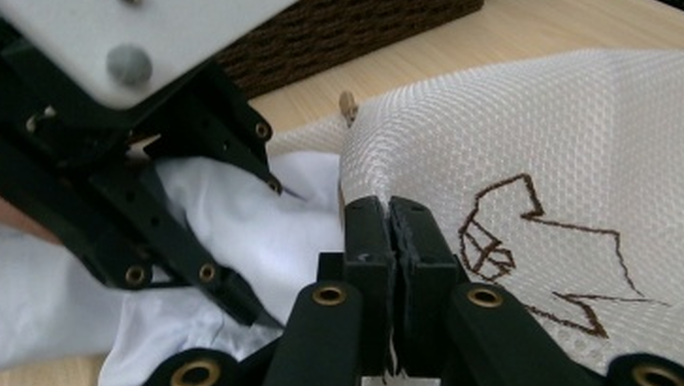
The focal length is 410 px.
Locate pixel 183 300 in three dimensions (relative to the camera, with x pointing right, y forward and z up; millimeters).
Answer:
(-65, 168, -44)

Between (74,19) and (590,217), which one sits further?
(590,217)

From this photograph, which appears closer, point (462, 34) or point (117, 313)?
point (117, 313)

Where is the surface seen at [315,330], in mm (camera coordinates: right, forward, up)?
(-4, 60, -20)

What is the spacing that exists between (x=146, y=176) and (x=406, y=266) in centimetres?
10.5

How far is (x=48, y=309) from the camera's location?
0.163m

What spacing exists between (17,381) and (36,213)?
6.07 inches

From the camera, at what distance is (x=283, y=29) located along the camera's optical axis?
0.972 feet

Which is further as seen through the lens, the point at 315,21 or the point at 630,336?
the point at 315,21

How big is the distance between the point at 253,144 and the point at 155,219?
0.049 meters

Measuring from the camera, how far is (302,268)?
5.12 inches

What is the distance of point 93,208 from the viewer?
0.119 m

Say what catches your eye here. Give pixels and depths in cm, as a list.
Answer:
- brown stitched emblem (545, 257): 19.6 cm

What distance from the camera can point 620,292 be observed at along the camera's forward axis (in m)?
0.187

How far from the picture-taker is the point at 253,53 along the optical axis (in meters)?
0.297

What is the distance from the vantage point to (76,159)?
0.110 meters

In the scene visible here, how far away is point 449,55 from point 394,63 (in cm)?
4.5

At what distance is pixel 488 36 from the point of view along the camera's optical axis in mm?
350
